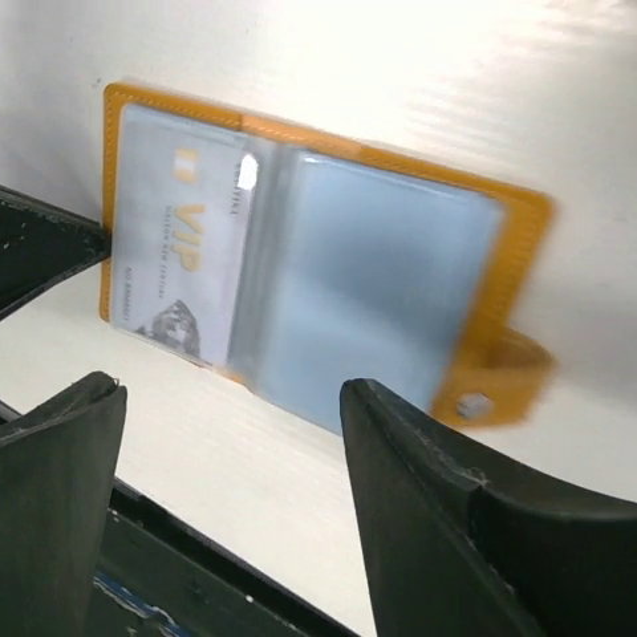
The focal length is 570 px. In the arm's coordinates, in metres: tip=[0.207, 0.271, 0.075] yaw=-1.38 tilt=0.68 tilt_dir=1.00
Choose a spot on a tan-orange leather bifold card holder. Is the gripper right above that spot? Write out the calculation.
Tan-orange leather bifold card holder: at (320, 264)
Going straight down, the gripper lands at: (329, 301)
Error right in the picture ≈ -0.004 m
Error up in the picture ≈ 0.012 m
Picture right, in the arm's axes = (cos(yaw), sin(yaw)) = (cos(-1.38), sin(-1.38)) = (0.190, -0.982)
Picture up, in the arm's axes = (-sin(yaw), cos(yaw)) = (0.982, 0.190)
Move = error right * picture right + error up * picture up = -0.004 * (0.190, -0.982) + 0.012 * (0.982, 0.190) = (0.011, 0.006) m
Target = tip + move = (0.207, 0.271) + (0.011, 0.006) = (0.218, 0.277) m
Length of the move = sqrt(0.011^2 + 0.006^2) = 0.013 m
Lined up (within 0.02 m)? 0.013 < 0.02, so yes
